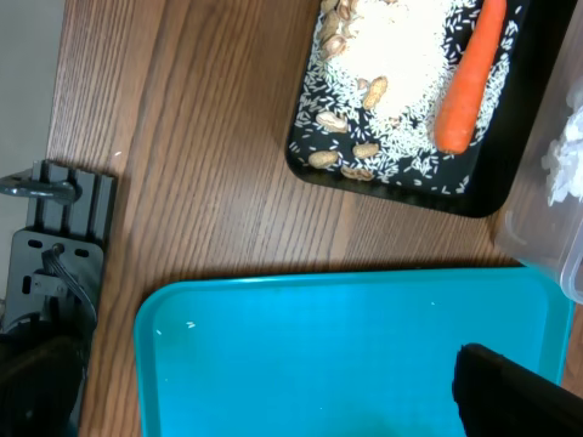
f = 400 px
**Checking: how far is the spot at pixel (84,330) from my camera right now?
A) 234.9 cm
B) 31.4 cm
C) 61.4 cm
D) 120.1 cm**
B)

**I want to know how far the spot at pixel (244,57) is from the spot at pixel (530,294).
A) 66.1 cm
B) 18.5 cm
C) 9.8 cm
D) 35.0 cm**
D)

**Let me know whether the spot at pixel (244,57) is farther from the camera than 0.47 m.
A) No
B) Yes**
A)

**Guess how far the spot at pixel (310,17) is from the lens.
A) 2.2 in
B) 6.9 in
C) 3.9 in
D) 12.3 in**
D)

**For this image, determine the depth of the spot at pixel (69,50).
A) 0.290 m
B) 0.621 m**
A)

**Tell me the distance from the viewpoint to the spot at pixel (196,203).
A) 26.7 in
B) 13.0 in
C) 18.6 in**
B)

